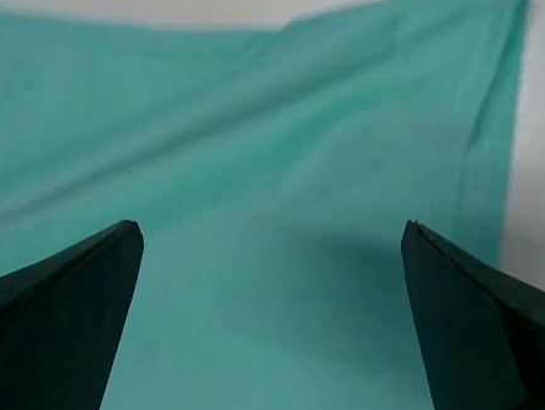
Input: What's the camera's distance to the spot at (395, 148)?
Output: 25 cm
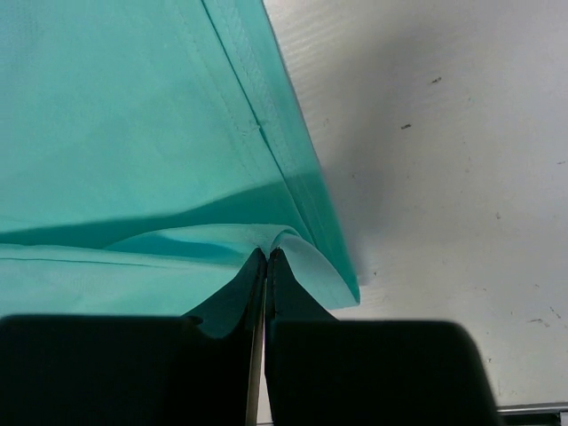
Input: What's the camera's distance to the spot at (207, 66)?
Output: 15 cm
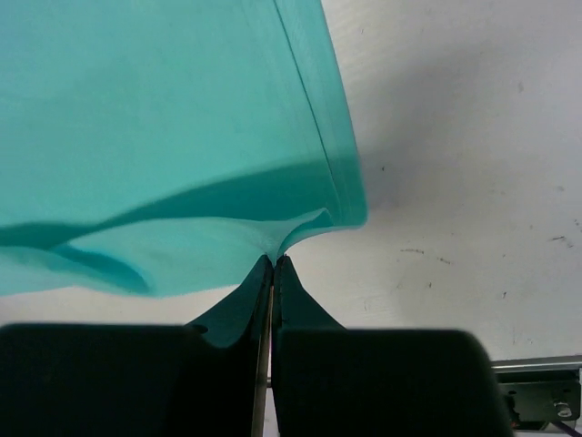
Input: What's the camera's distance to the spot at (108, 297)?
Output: 34 cm
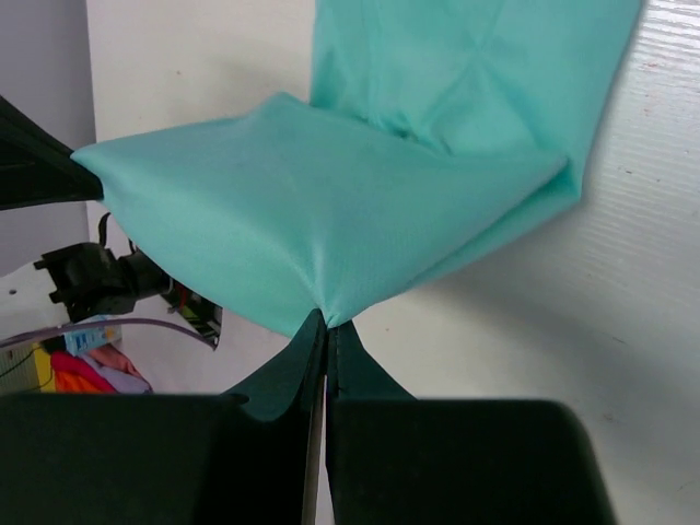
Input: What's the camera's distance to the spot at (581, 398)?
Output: 27 cm
